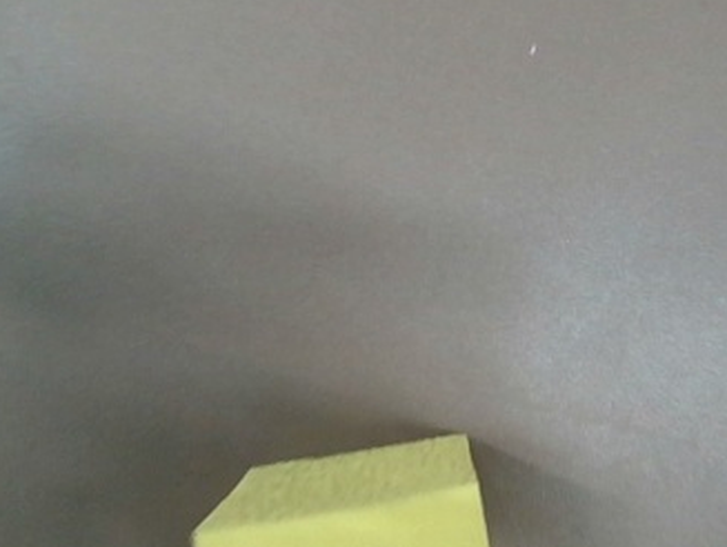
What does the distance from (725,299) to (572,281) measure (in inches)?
1.75

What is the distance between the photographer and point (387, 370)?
0.239m

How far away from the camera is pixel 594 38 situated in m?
0.237

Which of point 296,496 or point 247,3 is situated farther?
point 247,3

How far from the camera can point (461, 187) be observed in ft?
0.784

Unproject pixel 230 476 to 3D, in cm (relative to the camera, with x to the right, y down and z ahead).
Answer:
(-3.5, 5.5, 24.2)

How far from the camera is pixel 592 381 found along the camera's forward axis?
23.5cm

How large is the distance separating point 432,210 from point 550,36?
0.060 m

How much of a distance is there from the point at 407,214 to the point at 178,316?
0.223 ft

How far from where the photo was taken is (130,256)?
24.5 cm

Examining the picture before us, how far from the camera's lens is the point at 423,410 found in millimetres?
239

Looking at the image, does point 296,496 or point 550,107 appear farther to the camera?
point 550,107

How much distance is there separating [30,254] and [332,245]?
8.1cm

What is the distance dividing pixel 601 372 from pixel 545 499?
3.9 centimetres

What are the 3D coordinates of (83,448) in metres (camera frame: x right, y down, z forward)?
(-0.074, 0.047, 0.245)

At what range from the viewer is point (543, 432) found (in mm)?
236

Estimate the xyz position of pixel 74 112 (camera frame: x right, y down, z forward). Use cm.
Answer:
(-7.7, -4.4, 24.7)

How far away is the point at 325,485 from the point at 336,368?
43mm

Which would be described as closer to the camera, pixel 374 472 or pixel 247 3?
pixel 374 472

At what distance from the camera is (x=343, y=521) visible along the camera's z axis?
17.9 cm

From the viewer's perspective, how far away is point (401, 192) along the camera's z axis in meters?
0.240
